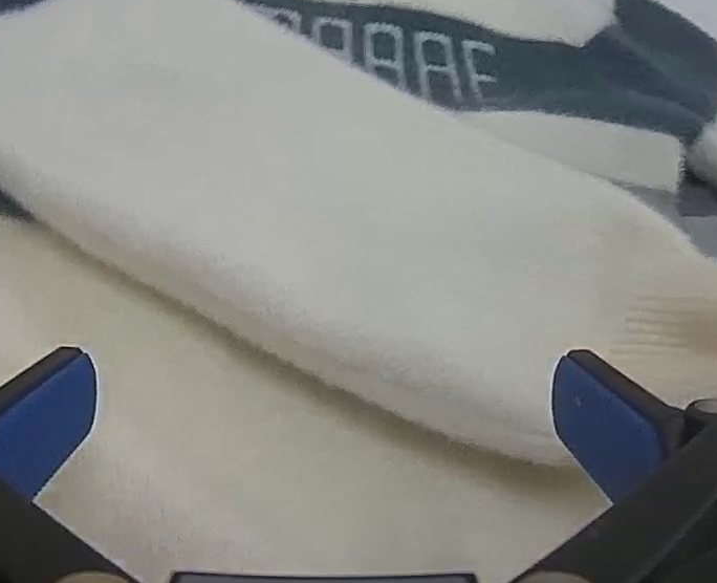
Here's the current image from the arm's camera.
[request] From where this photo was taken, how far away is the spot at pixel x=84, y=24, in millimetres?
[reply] 304 millimetres.
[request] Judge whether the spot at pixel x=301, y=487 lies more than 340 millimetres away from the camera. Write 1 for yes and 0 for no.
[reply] 0
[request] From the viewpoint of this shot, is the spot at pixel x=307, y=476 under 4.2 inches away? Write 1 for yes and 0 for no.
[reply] 0
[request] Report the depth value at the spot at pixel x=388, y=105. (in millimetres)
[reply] 288 millimetres.
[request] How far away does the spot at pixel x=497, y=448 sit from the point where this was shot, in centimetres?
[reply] 23.9 centimetres.
